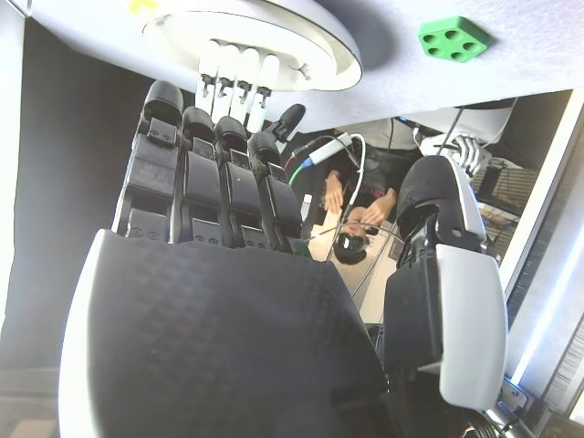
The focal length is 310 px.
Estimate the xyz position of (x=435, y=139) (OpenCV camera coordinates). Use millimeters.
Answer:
(469, -351, 1043)

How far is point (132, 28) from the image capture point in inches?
18.62

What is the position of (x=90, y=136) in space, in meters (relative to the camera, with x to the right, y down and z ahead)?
(-0.606, -0.302, 0.861)

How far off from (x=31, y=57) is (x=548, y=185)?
101.5 cm

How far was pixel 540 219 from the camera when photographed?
17.74 inches

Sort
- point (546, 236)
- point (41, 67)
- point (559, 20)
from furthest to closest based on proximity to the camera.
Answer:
point (41, 67)
point (546, 236)
point (559, 20)

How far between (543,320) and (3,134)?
0.931m

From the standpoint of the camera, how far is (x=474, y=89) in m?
0.326

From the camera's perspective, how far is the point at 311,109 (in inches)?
25.00

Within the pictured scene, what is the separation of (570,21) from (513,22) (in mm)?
34

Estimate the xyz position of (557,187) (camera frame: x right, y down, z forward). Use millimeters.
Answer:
(382, -79, 439)

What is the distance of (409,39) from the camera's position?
0.887ft

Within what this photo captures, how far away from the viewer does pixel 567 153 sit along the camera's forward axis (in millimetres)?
437

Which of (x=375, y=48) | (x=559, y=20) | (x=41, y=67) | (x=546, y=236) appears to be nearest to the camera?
(x=559, y=20)

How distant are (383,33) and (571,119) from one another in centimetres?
39.8

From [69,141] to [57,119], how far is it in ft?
0.221

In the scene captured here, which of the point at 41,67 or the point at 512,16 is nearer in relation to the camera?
the point at 512,16

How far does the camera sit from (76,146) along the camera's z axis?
2.737ft

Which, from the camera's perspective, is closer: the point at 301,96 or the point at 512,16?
the point at 512,16

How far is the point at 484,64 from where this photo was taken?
270 mm

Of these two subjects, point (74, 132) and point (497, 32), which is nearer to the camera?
point (497, 32)

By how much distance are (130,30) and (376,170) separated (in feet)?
4.606

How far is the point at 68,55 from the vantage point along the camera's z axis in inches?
28.64
